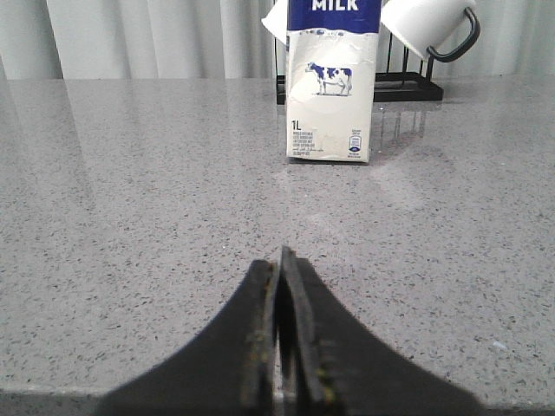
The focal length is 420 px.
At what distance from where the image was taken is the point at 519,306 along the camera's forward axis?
21.5 centimetres

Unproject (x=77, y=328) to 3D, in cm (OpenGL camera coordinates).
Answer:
(-9.7, -6.8, -20.8)

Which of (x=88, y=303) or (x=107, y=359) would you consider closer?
(x=107, y=359)

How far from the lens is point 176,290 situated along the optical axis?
0.232 meters

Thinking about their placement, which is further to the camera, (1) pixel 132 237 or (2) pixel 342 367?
(1) pixel 132 237

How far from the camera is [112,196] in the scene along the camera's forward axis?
33.9 cm

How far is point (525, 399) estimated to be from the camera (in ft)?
0.549

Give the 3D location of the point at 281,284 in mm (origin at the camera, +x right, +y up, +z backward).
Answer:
(1, -25, -111)

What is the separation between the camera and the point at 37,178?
373mm

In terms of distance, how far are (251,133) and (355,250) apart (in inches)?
9.77

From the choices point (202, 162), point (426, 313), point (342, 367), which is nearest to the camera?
point (342, 367)

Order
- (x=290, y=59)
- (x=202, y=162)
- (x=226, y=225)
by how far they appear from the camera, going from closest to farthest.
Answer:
1. (x=226, y=225)
2. (x=290, y=59)
3. (x=202, y=162)

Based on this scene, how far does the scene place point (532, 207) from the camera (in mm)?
306

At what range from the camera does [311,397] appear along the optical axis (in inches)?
2.53

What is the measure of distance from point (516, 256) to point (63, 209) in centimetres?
31.0

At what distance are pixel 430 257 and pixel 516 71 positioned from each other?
0.624 m

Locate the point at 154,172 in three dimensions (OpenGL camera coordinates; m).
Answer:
(-0.111, 0.015, -0.383)

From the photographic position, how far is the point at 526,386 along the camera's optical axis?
0.566ft

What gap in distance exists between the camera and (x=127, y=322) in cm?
21.1

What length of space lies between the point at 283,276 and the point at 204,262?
15.3cm

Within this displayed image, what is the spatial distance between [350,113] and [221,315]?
29.8 cm

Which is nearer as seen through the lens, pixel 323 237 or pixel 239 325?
pixel 239 325

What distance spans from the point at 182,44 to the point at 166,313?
611mm
